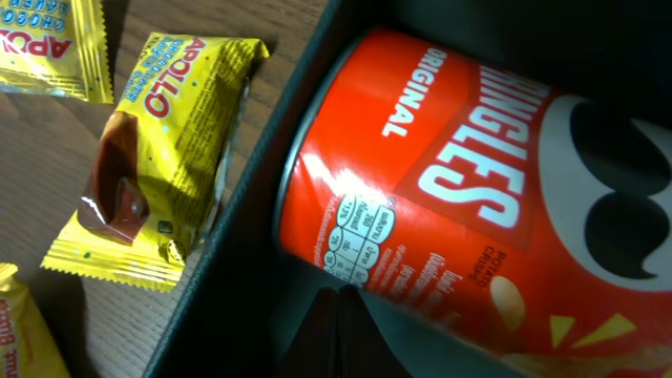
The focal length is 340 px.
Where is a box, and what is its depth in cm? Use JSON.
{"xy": [584, 45], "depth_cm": 11.8}
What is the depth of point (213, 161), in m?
0.144
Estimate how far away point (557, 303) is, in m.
0.072
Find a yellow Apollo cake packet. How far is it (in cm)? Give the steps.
Location: (127, 237)
Endpoints: (109, 278), (220, 38)
Apparent size = √((220 − 109)² + (278 − 38)²) = 264 px
True size ≈ 10.1 cm
Distance from the camera = focal length × true size / apparent size = 340 × 10.1 / 264 = 13.0 cm
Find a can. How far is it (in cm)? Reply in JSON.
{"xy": [475, 197], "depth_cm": 7.5}
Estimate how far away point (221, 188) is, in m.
0.147
